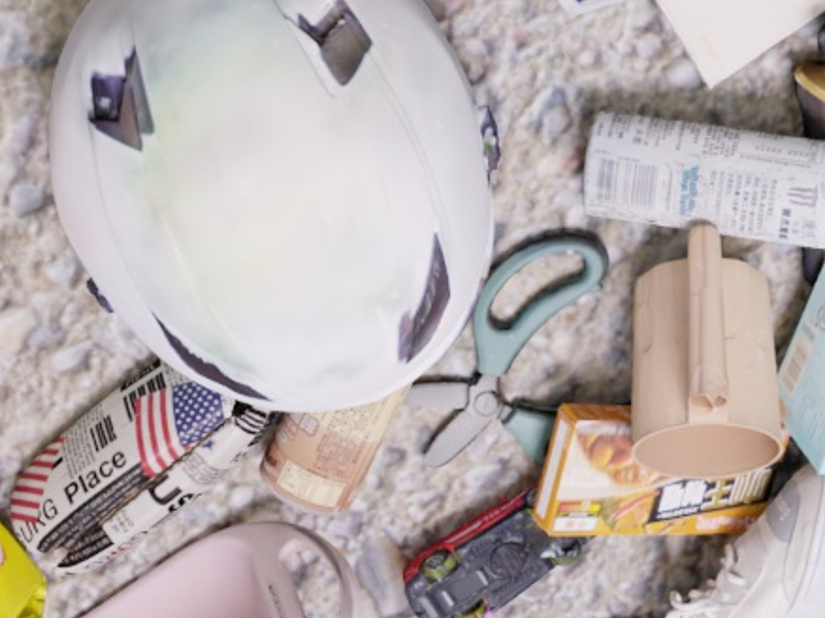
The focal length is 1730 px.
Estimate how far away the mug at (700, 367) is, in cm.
95.6
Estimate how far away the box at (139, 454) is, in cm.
97.8
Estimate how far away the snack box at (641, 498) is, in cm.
103.2
